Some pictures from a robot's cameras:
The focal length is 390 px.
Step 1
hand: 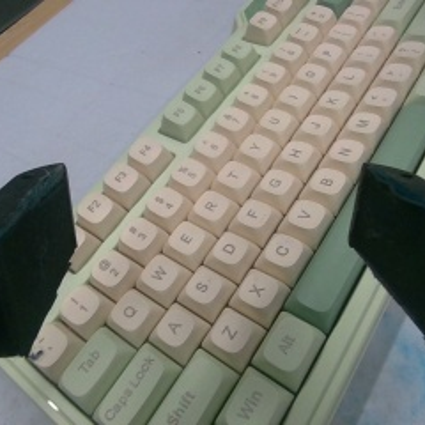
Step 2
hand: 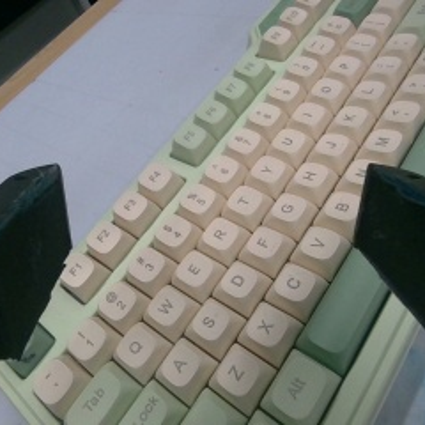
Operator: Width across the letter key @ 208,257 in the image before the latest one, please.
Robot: To fit around the letter key @ 208,257 in the image before the latest one, the fingers should spread 1.6 cm.
